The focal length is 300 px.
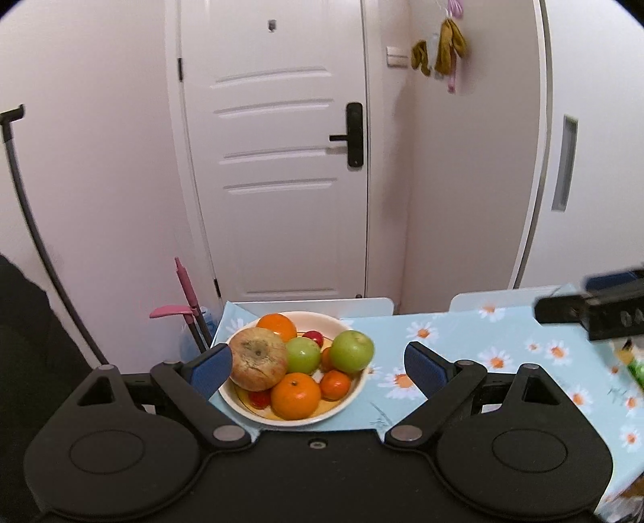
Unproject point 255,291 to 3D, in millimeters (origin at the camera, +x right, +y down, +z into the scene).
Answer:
(-319, 65, 1521)

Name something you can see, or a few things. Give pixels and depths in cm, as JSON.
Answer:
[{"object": "pink dustpan handle", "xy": [185, 290], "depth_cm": 57.6}, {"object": "cream bowl", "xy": [355, 390], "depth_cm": 32.9}, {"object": "white door", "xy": [278, 161], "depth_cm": 118.1}, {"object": "brownish apple", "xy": [258, 364], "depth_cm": 29.9}]

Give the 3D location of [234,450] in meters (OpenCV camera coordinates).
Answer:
(-0.018, 0.037, 0.055)

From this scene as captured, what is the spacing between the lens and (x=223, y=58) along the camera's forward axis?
932mm

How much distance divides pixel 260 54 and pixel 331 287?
1.135m

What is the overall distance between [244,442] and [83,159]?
0.877 meters

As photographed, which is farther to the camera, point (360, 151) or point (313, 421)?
point (360, 151)

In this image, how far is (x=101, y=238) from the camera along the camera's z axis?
69.2 centimetres

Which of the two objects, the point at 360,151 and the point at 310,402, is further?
the point at 360,151

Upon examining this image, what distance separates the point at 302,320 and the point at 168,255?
0.892 metres

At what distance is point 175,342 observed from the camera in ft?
3.724

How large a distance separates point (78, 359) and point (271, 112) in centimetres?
108.1

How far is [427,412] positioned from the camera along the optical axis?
6.8 cm

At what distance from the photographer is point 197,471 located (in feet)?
0.155

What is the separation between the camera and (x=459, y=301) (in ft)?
1.567

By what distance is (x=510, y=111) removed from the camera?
17.41 inches

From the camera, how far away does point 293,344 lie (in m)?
0.367

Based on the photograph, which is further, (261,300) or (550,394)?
(261,300)
